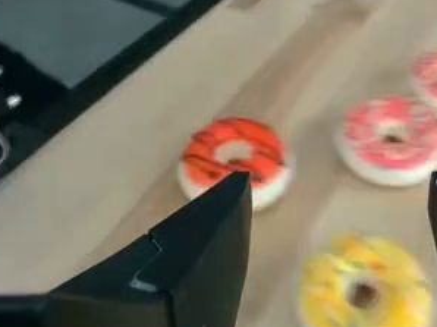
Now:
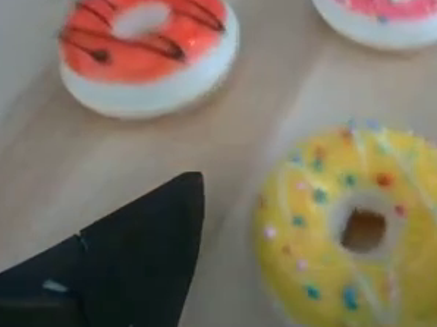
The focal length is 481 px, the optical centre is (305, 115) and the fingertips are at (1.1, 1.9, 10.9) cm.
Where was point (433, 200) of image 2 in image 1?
[404, 282]
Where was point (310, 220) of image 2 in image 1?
[334, 285]
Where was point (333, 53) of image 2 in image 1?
[350, 184]
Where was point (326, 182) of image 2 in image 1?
[344, 264]
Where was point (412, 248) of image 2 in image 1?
[392, 308]
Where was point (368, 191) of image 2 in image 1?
[368, 272]
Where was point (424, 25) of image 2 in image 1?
[408, 172]
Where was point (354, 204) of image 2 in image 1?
[359, 279]
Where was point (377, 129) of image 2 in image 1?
[375, 236]
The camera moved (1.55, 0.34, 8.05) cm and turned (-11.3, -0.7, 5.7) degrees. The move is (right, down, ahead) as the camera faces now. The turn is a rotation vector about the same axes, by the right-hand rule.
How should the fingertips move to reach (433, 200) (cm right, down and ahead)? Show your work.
Same point in image 1: (404, 282)
Lens distortion: small
Without the rotation = (404, 282) rotated by (11.3, 0.7, -5.7) degrees = (416, 171)
Disparity in y = 171 - 200 = -29 px
Pixels from centre = 171 - 115 = 56 px
Depth = (focal length × move down - pixels from centre × move ahead) / disparity = (481 × 0.34 - 56 × 8.05) / (-29) = (163.54 - 450.8) / (-29) = -287.26 / (-29) = 9.9 cm
Right of the camera = (x - centre x) × depth / focal length = (433 - 305) × 9.9 / 481 = 2.6 cm
Down from the camera = (y - centre y) × depth / focal length = (200 - 115) × 9.9 / 481 = 1.7 cm
Offset = (right, down, depth) - fingertips = (2.6, 1.7, 9.9) - (1.1, 1.9, 10.9) = (1.5, -0.2, -1.0) cm
If I closed now, would that point be between the fingertips? yes
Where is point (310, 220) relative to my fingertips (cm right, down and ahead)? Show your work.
Same point in image 1: (334, 285)
Lens distortion: small
Without the rotation = (334, 285) rotated by (11.3, 0.7, -5.7) degrees = (350, 181)
Disparity in x = 350 - 310 = 40 px
Pixels from centre = 350 - 305 = 45 px
Depth = (focal length × move right - pixels from centre × move ahead) / disparity = (481 × 1.55 - 45 × 8.05) / 40 = (745.55 - 362.25) / 40 = 383.3 / 40 = 9.6 cm
Right of the camera = (x - centre x) × depth / focal length = (310 - 305) × 9.6 / 481 = 0.1 cm
Down from the camera = (y - centre y) × depth / focal length = (220 - 115) × 9.6 / 481 = 2.1 cm
Offset = (right, down, depth) - fingertips = (0.1, 2.1, 9.6) - (1.1, 1.9, 10.9) = (-1.0, 0.2, -1.3) cm
If I closed now, would that point be between the fingertips? yes
